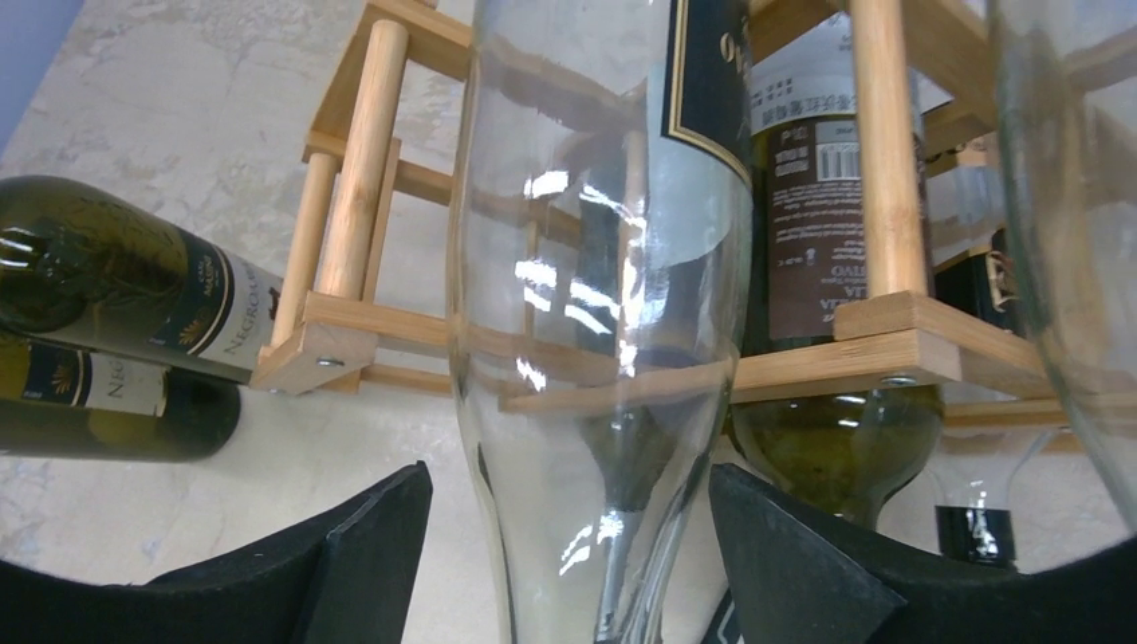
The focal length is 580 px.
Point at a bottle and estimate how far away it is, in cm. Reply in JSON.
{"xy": [120, 287], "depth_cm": 25.8}
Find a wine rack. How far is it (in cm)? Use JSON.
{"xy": [909, 342], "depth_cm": 12.7}
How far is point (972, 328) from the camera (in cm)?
13.8
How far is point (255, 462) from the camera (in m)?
0.42
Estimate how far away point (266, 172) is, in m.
0.49
